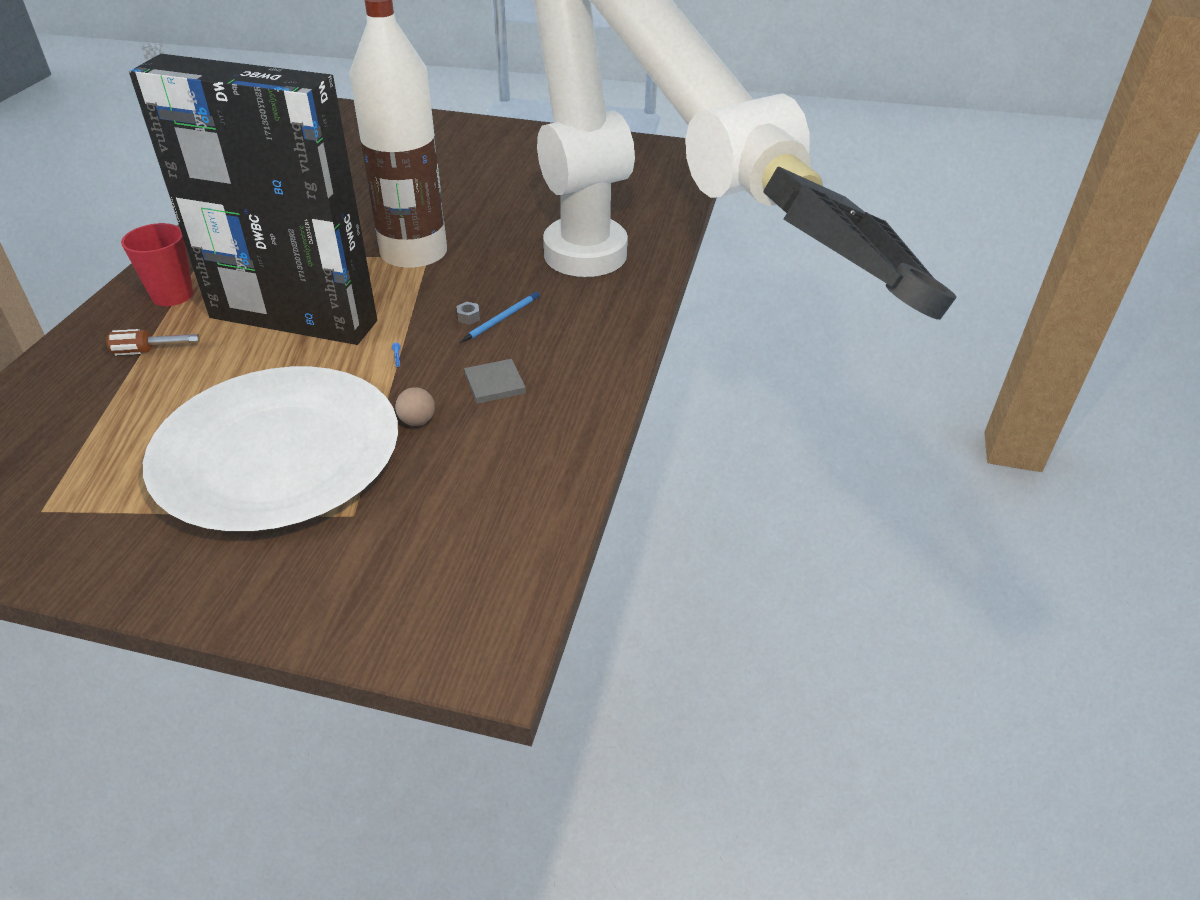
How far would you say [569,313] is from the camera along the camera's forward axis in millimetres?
1112

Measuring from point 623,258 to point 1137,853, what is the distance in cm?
119.6

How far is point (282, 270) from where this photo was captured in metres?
1.01

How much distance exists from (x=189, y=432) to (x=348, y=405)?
0.16 meters

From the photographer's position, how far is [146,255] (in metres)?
1.05

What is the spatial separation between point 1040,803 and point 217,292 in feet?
4.68

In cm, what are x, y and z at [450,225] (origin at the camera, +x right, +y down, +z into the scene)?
(-20.5, -30.9, 126.7)

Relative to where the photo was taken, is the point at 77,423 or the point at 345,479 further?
the point at 77,423

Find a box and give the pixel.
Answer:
(261, 193)

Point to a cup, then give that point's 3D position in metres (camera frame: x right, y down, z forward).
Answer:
(160, 264), at (-0.509, -0.215, 1.068)

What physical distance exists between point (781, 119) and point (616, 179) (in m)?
0.29

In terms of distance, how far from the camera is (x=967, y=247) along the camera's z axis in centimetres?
276.3

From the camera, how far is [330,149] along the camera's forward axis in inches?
36.26

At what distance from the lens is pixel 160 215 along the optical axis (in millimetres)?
2851

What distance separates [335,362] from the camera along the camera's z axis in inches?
40.69

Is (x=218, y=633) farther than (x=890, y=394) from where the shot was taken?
No

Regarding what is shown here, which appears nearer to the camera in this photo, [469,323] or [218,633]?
[218,633]

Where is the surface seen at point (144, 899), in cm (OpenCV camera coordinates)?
(-66.5, 65.7, 134.7)

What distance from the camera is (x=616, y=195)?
1338 mm
